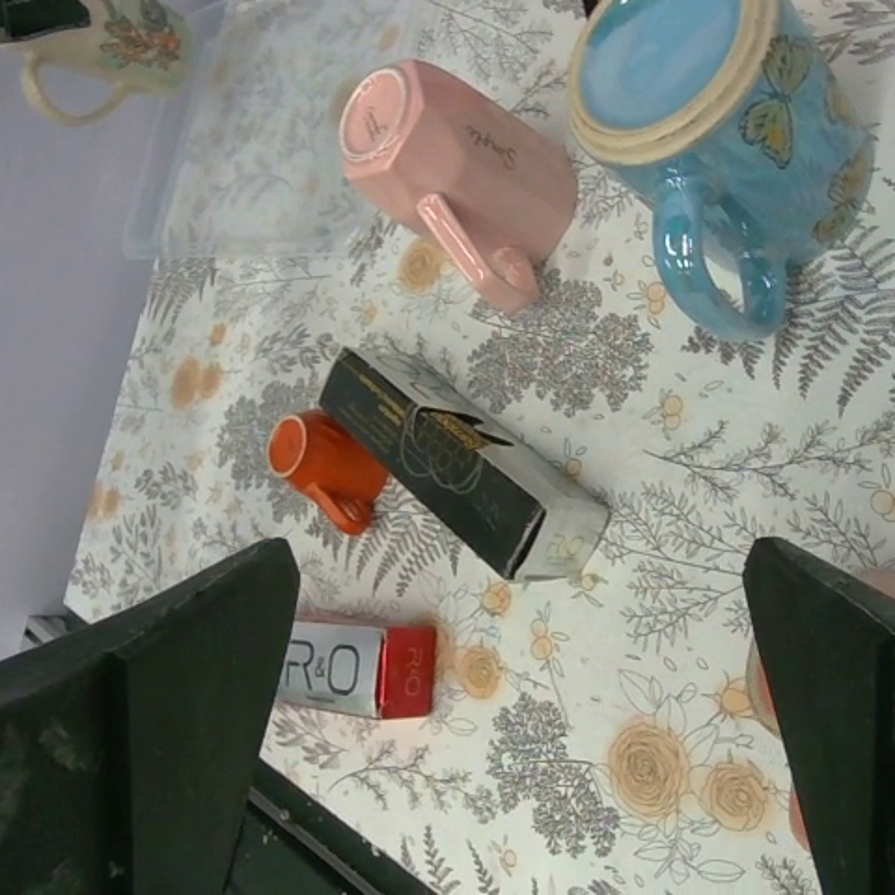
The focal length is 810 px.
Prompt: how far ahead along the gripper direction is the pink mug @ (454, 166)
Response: 26.9 cm

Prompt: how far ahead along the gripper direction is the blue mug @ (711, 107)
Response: 17.4 cm

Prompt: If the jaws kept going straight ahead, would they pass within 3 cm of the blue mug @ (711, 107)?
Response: Nope

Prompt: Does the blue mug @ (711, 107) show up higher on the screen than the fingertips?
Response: Yep

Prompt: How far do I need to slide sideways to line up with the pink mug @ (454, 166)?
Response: Left by 3.3 cm

